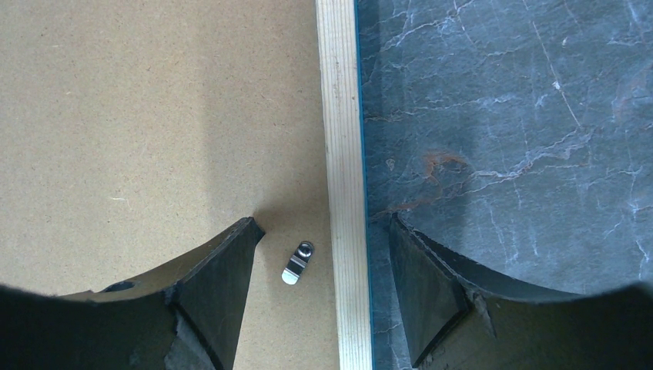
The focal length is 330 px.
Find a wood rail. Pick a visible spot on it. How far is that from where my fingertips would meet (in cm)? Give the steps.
Where the fingertips would meet: pixel (321, 223), depth ≈ 15.0 cm
Wood rail: pixel (339, 116), depth ≈ 13.0 cm
Ahead = object depth - fingertip depth = 13.0 - 15.0 = -2.0 cm
Right of the fingertips ≈ 0.8 cm
Down from the fingertips ≈ -4.4 cm
Total distance = √(ahead² + right² + down²) = √((-2.0)² + 0.8² + (-4.4)²) = 4.9 cm
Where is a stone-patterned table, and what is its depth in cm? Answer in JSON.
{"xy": [501, 116], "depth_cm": 13.9}
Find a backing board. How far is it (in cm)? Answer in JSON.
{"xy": [154, 101], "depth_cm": 15.1}
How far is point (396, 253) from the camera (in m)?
0.13
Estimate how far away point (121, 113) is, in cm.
15.4
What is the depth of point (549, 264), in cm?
14.5
